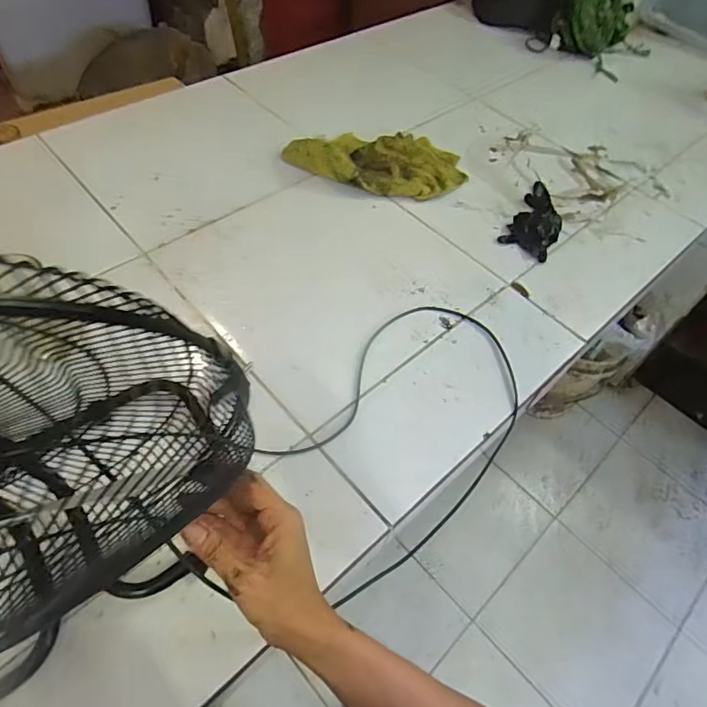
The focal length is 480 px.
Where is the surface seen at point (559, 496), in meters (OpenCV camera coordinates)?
(0.669, 0.464, 1.573)

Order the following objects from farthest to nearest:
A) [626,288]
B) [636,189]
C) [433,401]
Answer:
[636,189] > [626,288] > [433,401]

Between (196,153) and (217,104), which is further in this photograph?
(217,104)

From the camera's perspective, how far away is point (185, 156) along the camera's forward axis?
919mm

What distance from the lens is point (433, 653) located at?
1.329 m

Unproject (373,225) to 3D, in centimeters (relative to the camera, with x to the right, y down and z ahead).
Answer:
(3.4, -21.4, 81.3)

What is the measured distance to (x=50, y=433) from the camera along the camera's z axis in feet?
1.000

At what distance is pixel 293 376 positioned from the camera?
0.658m

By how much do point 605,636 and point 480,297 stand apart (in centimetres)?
119.5

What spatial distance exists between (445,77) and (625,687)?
5.401ft

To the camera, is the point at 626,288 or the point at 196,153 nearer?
the point at 626,288

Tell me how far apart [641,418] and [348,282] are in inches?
63.07

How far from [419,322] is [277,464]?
290mm

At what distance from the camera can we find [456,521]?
1461 mm

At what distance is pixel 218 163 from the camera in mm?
914

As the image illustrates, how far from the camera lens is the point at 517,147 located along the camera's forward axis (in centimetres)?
100.7

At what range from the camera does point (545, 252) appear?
80.8 cm

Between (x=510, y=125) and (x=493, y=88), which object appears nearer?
(x=510, y=125)

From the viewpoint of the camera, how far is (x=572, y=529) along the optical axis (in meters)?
1.512

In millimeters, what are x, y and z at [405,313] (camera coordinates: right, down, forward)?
(76, -57, 699)

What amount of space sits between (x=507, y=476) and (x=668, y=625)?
58.9 centimetres

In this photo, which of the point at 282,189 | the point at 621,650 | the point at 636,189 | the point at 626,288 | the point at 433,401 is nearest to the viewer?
the point at 433,401

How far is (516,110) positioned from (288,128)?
529mm
